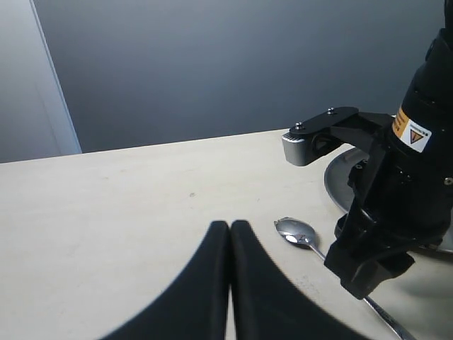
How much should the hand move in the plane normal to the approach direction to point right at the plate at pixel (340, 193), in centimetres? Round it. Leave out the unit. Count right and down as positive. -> (15, 14)
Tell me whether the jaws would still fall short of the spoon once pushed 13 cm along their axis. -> Yes
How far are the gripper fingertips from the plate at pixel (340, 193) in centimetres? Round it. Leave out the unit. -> 39
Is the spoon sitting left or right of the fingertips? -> right
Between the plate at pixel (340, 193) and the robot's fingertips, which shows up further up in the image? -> The plate at pixel (340, 193)
